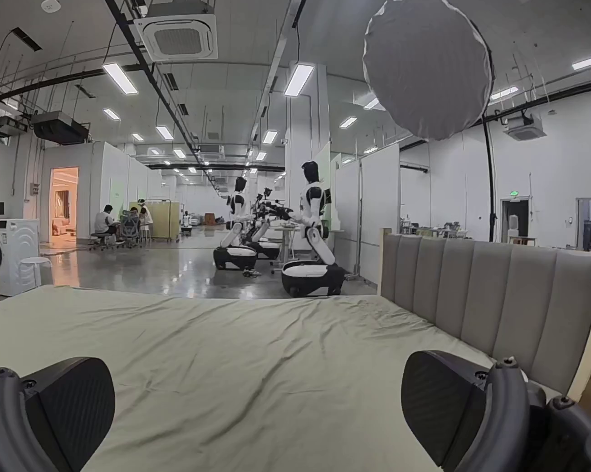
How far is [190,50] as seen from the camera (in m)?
2.854

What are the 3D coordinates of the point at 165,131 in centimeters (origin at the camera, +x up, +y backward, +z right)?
(338.9, -707.1, -406.0)

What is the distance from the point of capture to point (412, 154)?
1158.4cm

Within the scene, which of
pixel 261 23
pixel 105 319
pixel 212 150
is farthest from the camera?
pixel 212 150

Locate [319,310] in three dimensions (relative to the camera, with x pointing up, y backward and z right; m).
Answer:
(-0.340, -1.162, 0.118)

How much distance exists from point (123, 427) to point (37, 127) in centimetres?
797.9

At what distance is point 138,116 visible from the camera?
736.5 cm

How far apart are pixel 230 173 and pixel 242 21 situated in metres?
5.085

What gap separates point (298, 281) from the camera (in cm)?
284.2

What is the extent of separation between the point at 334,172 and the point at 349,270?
1.862 meters

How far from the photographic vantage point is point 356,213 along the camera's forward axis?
391.0 centimetres

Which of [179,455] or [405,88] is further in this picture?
[405,88]

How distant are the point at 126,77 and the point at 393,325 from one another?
5.298 meters

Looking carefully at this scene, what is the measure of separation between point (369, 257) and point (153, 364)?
10.901 feet

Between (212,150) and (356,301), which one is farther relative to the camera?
(212,150)

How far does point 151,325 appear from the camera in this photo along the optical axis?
80.3cm

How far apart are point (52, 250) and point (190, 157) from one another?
5.592m

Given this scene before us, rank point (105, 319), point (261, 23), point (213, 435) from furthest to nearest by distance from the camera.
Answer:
point (261, 23) > point (105, 319) > point (213, 435)

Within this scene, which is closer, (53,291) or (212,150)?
(53,291)

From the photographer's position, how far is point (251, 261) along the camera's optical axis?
423.3 cm

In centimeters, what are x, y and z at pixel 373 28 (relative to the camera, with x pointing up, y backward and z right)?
(119.9, -116.3, 50.8)

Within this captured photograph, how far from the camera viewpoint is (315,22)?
15.006 feet

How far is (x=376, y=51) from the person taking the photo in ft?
4.119
